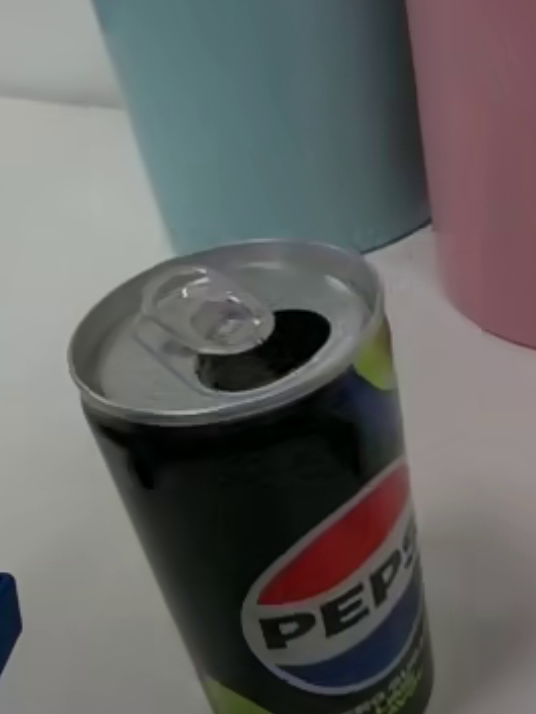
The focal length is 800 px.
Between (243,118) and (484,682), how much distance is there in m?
0.23

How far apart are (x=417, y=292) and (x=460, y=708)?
181 mm

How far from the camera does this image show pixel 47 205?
0.48 meters

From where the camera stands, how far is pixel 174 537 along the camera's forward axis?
12.8 cm

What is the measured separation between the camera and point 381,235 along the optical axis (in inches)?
13.89

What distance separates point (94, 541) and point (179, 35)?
0.619 ft

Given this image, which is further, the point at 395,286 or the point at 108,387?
the point at 395,286

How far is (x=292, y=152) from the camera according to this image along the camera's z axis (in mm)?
324

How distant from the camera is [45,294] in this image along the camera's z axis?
0.38m

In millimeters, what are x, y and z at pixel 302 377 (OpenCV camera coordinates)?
(5, 3, 115)

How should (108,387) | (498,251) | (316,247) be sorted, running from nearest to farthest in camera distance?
(108,387), (316,247), (498,251)

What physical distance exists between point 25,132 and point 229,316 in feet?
1.82

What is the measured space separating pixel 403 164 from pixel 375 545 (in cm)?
24.1

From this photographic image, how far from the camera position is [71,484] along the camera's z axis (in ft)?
0.87

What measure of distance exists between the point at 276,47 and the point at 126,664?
0.22 metres

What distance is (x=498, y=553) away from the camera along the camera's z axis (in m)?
0.20

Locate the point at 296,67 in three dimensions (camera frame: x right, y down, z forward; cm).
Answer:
(1.1, -11.0, 30.3)

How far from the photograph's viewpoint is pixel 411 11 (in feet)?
0.85

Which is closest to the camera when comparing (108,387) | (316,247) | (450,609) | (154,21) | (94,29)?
(108,387)

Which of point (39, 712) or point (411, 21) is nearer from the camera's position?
point (39, 712)

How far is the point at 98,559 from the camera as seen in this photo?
0.23 m

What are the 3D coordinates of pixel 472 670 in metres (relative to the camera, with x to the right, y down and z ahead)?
(0.047, 0.072, 0.179)

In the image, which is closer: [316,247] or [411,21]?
[316,247]
